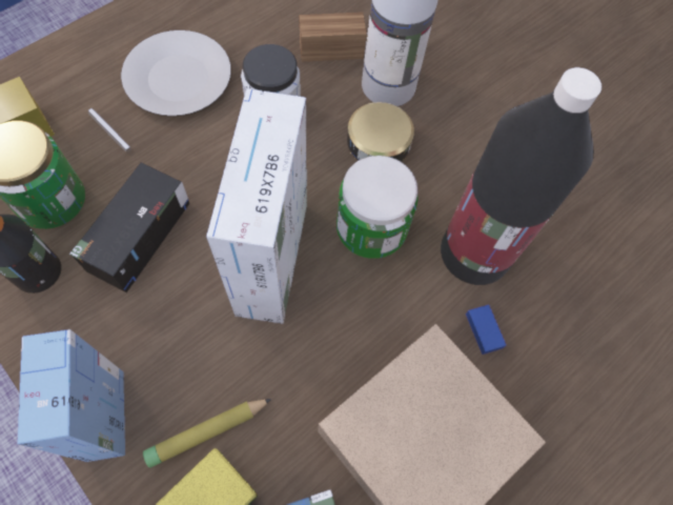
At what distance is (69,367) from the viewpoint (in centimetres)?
49.6

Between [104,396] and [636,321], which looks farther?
[636,321]

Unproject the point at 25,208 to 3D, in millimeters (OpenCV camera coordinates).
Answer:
(-349, -49, 668)

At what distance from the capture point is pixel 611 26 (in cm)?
89.7

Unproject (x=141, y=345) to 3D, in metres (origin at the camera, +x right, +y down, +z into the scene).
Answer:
(-0.219, 0.105, 0.668)

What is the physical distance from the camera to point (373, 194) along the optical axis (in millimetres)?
644

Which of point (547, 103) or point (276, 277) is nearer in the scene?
point (547, 103)

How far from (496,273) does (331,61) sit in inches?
15.26

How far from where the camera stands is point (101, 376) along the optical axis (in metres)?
0.58

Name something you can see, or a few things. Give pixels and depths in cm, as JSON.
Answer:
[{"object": "can", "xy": [380, 132], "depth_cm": 75.8}, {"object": "jar", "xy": [37, 177], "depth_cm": 63.6}]

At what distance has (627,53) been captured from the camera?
0.88 m

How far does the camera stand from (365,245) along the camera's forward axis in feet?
2.26

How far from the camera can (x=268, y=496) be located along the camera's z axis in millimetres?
610

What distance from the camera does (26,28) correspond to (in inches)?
74.40

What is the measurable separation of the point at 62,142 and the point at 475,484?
2.109 ft

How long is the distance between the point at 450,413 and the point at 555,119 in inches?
11.78

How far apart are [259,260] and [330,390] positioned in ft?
0.68

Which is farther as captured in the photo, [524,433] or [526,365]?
[526,365]
